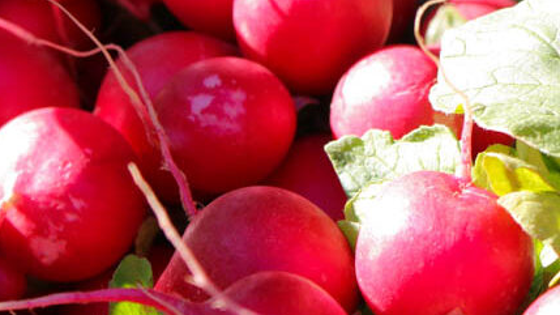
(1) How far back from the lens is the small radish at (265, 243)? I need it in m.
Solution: Roughly 0.286 m
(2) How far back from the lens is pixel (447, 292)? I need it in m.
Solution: Roughly 0.279 m
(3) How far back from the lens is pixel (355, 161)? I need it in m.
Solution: Roughly 0.328 m
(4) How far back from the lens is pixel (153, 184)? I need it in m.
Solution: Roughly 0.354 m
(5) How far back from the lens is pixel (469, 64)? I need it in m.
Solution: Roughly 0.304 m
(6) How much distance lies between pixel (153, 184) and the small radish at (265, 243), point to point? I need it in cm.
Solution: Roughly 7.5 cm
